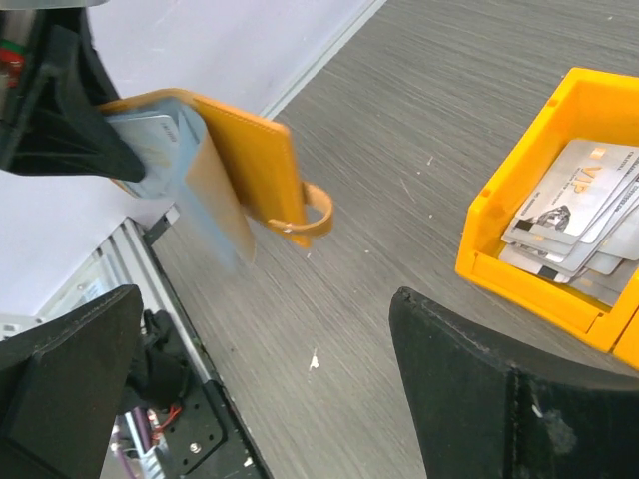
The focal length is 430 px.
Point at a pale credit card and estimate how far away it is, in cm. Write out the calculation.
Location: (567, 199)
Edges: (542, 234), (608, 143)
Apparent size = √((608 − 542)² + (234 − 143)²) = 112 px
Real size ≈ 9.2 cm
Depth = focal length × real size ÷ apparent size = 430 × 9.2 ÷ 112 = 35.3 cm
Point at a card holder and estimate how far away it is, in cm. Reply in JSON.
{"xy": [253, 144], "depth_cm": 21.3}
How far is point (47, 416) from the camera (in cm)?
8.8
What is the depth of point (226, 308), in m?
0.525
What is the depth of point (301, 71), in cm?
69.1
